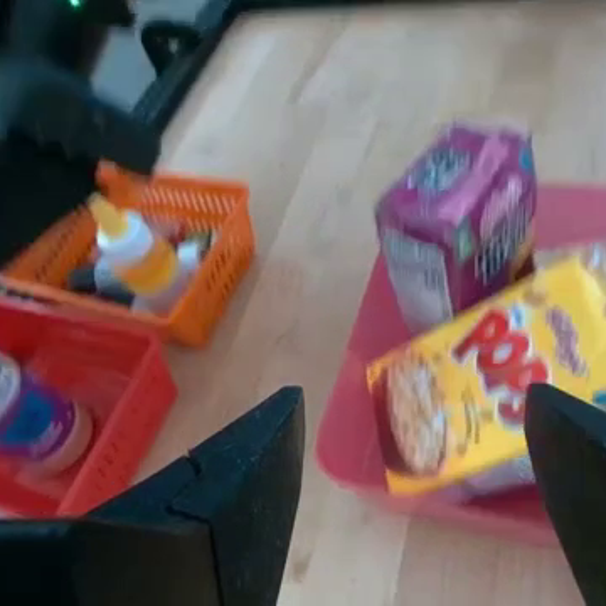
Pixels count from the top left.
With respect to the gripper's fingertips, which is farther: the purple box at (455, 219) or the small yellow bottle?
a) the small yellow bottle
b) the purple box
a
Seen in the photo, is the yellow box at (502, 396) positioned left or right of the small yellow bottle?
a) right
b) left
a
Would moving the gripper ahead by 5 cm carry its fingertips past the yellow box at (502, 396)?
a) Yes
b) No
b
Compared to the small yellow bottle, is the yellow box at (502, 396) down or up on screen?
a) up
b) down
b
